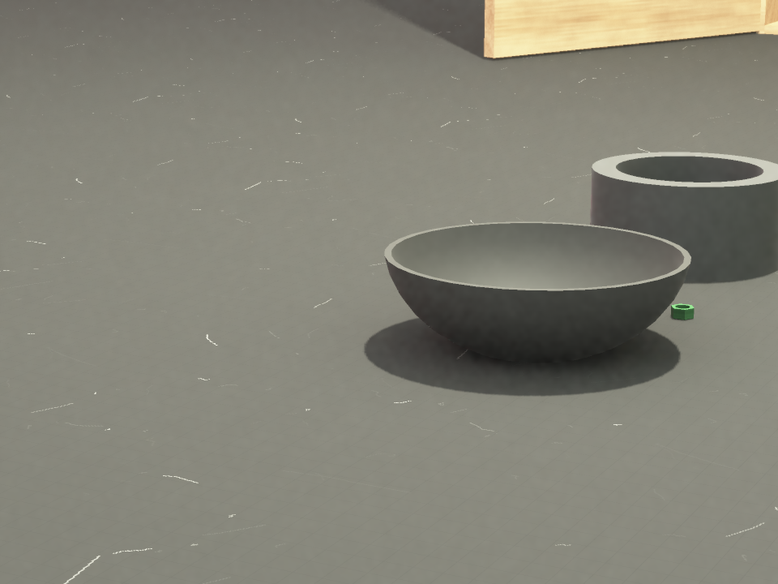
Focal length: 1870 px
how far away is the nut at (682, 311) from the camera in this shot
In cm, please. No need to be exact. 86
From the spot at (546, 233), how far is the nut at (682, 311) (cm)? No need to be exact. 7
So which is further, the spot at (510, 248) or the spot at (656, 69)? spot at (656, 69)
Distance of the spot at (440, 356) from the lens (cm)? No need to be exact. 80
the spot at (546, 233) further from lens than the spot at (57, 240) No
